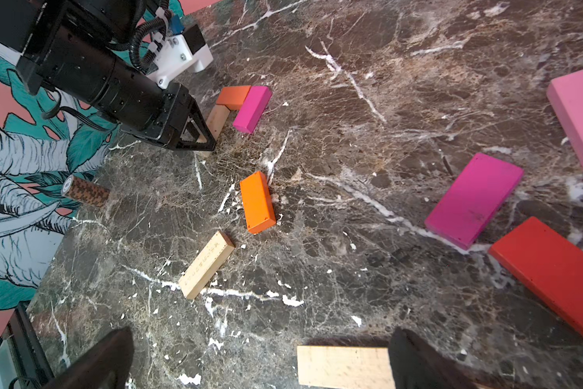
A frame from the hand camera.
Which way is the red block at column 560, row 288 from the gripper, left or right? right
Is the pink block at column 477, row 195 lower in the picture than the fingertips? no
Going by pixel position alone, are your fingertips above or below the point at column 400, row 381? above
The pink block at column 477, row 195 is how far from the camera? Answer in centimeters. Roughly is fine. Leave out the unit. 18
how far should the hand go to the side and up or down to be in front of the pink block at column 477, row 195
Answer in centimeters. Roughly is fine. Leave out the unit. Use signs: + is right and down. [15, 0]
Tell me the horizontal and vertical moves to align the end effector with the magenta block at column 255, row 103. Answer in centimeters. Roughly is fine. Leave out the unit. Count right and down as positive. [-1, -3]
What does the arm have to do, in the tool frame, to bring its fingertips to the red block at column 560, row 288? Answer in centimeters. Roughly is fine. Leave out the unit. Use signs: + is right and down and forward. [17, 2, 5]
